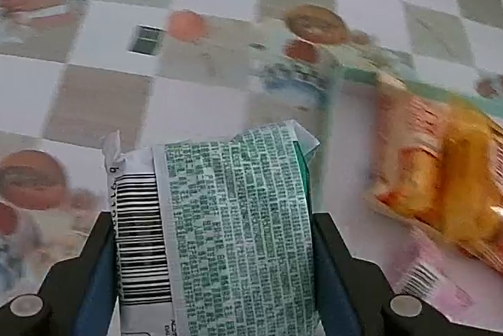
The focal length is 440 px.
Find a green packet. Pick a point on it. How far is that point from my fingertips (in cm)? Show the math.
Where the fingertips would meet: pixel (210, 226), depth ≈ 13.1 cm
Green packet: pixel (211, 218), depth ≈ 10.3 cm
Ahead = object depth - fingertip depth = 10.3 - 13.1 = -2.8 cm
Right of the fingertips ≈ 0.0 cm
Down from the fingertips ≈ -0.9 cm
Total distance = √(ahead² + right² + down²) = √((-2.8)² + 0.0² + (-0.9)²) = 2.9 cm
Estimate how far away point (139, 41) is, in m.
0.319
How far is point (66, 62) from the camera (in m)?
0.307
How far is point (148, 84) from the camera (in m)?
0.302
